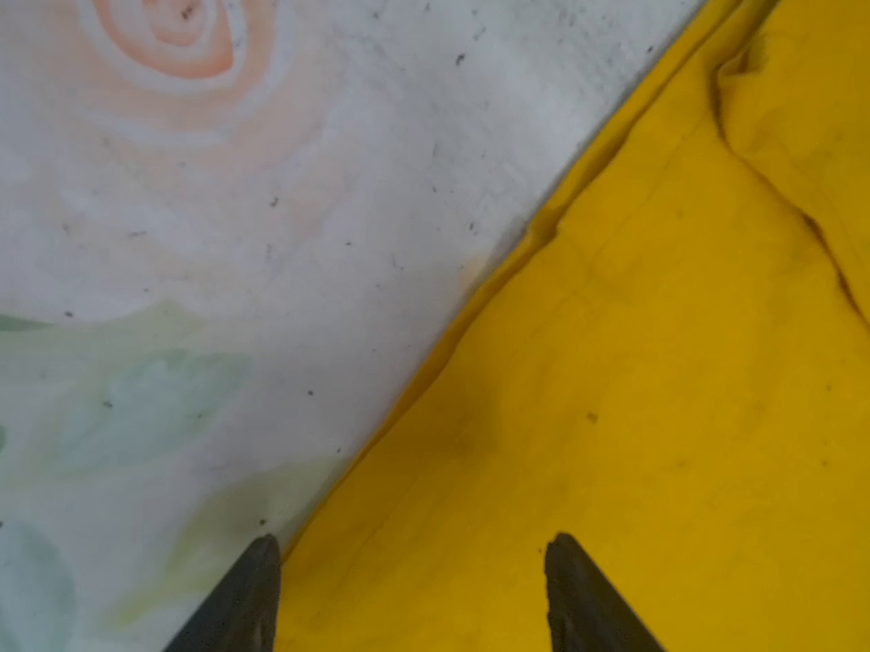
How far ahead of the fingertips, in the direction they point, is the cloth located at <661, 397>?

Around 1.6 inches

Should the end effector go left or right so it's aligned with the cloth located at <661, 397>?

Right

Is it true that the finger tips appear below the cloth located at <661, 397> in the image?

Yes

